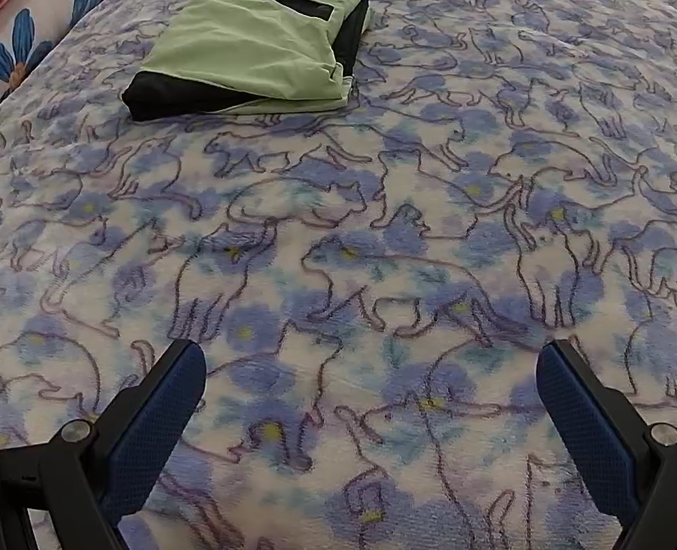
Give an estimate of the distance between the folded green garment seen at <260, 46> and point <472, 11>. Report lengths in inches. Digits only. 13.8
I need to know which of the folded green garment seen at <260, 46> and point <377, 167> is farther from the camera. folded green garment seen at <260, 46>
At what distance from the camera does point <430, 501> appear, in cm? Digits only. 20.1
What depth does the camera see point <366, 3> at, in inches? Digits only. 19.1
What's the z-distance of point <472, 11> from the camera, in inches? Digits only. 21.4
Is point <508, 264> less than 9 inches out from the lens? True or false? false
